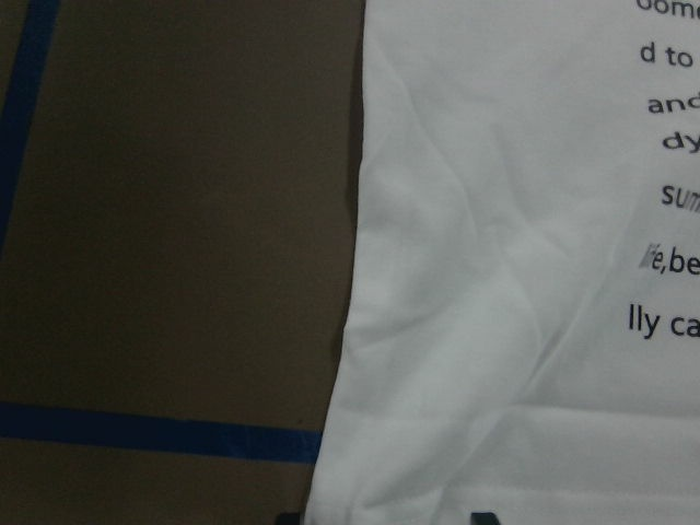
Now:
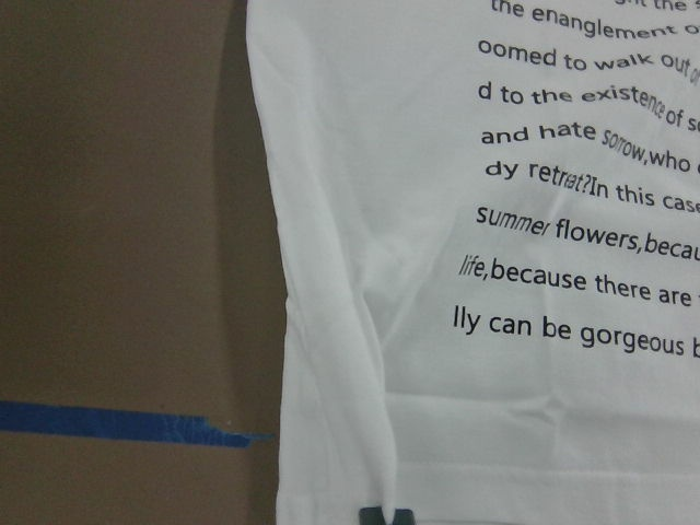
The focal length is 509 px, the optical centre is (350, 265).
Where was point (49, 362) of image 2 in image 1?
[176, 371]
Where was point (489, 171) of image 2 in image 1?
[667, 144]
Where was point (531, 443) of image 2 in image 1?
out of view
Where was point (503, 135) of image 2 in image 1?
[674, 102]
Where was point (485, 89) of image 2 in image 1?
[647, 50]
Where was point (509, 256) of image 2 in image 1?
[690, 244]
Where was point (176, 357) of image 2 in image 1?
[314, 365]
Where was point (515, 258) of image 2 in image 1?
[696, 247]
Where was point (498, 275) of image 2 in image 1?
[677, 267]
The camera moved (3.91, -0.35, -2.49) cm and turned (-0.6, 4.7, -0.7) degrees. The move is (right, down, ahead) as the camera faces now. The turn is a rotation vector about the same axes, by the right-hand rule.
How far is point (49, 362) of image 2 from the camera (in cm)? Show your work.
Same point in image 1: (176, 371)
Lens distortion: small
With the camera's turn undone = (176, 371) rotated by (0.6, -4.7, 0.7) degrees = (127, 366)
Disparity in x = 127 - 49 = 78 px
Pixels from centre = 127 - 350 = -223 px
Depth = (focal length × move right - pixels from centre × move ahead) / disparity = (509 × 3.91 - (-223) × (-2.49)) / 78 = (1990.19 - 555.27) / 78 = 1434.92 / 78 = 18.4 cm
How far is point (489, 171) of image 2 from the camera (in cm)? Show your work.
Same point in image 1: (667, 144)
Lens distortion: small
With the camera's turn undone = (667, 144) rotated by (0.6, -4.7, 0.7) degrees = (614, 147)
Disparity in x = 614 - 489 = 125 px
Pixels from centre = 614 - 350 = 264 px
Depth = (focal length × move right - pixels from centre × move ahead) / disparity = (509 × 3.91 - 264 × (-2.49)) / 125 = (1990.19 - (-657.36)) / 125 = 2647.55 / 125 = 21.2 cm
